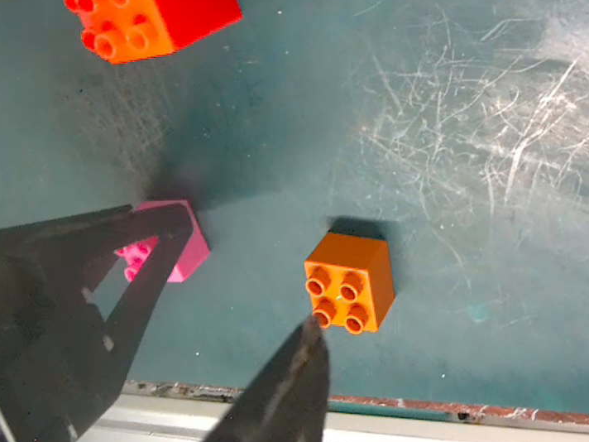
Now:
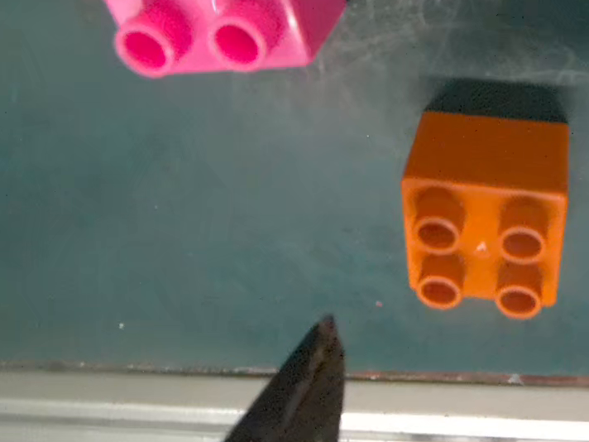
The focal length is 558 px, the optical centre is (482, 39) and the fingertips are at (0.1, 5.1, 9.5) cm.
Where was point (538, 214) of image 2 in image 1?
[357, 280]
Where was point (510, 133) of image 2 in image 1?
[359, 244]
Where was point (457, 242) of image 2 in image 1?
[324, 291]
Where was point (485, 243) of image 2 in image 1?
[337, 293]
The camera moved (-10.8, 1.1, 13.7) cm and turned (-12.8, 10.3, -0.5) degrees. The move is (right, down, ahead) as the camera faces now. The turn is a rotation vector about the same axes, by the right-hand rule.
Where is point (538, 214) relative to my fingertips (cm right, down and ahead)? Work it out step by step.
Same point in image 1: (357, 280)
Lens distortion: small
Without the rotation = (357, 280) rotated by (12.8, -10.3, 0.5) degrees = (257, 150)
Parallax in x = 257 - 538 = -281 px
Pixels from centre = 257 - 482 = -225 px
Depth = (focal length × move right - pixels from centre × move ahead) / parallax = (558 × (-10.8) - (-225) × 13.7) / (-281) = (-6026.4 - (-3082.5)) / (-281) = -2943.9 / (-281) = 10.5 cm
Right of the camera ≈ 1.1 cm
Down from the camera ≈ 3.1 cm
From the fingertips = (right, down, depth) - fingertips = (1.1, 3.1, 10.5) - (0.1, 5.1, 9.5) = (1.0, -2.0, 1.0) cm
Between the fingers? no
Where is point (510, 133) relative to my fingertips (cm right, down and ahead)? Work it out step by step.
Same point in image 1: (359, 244)
Lens distortion: small
Without the rotation = (359, 244) rotated by (12.8, -10.3, 0.5) degrees = (257, 117)
Parallax in x = 257 - 510 = -253 px
Pixels from centre = 257 - 482 = -225 px
Depth = (focal length × move right - pixels from centre × move ahead) / parallax = (558 × (-10.8) - (-225) × 13.7) / (-253) = (-6026.4 - (-3082.5)) / (-253) = -2943.9 / (-253) = 11.6 cm
Right of the camera ≈ 0.6 cm
Down from the camera ≈ 1.8 cm
From the fingertips = (right, down, depth) - fingertips = (0.6, 1.8, 11.6) - (0.1, 5.1, 9.5) = (0.5, -3.3, 2.1) cm
Between the fingers? no
